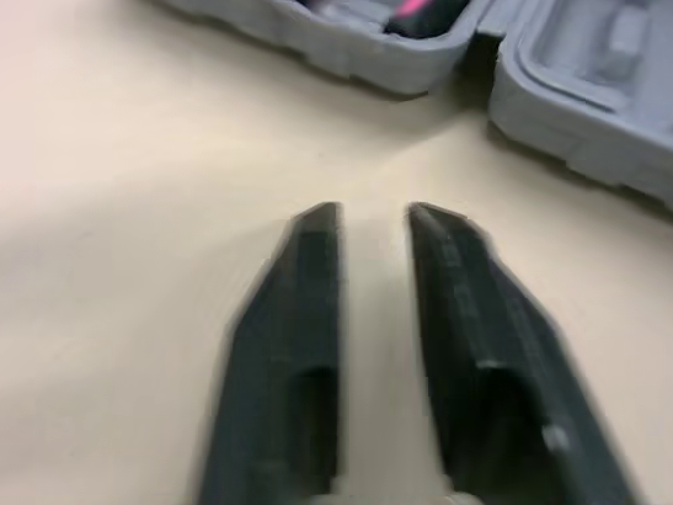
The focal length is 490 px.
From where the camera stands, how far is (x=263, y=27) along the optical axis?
134 mm

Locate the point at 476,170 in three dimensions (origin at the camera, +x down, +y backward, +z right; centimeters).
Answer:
(-2.2, -12.9, 3.8)

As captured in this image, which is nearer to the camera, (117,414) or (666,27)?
(117,414)

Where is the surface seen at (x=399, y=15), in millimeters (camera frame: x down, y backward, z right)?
(-63, -125, 17)

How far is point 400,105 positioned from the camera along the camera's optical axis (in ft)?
0.465

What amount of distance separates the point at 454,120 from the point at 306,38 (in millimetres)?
48

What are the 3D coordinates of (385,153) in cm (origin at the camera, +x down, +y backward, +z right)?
(-2.8, -13.3, 1.4)

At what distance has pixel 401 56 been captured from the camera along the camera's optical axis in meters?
0.119

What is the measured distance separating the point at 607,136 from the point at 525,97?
0.069 ft

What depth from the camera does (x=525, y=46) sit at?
0.115 m

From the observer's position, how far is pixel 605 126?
0.353 ft

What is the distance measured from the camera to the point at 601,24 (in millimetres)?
144

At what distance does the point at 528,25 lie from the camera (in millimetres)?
119

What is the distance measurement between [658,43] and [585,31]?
0.024m

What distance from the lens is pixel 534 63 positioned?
11.3 cm

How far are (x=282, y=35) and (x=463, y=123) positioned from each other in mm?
57

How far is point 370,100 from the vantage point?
0.471ft

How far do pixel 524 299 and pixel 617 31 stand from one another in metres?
0.113
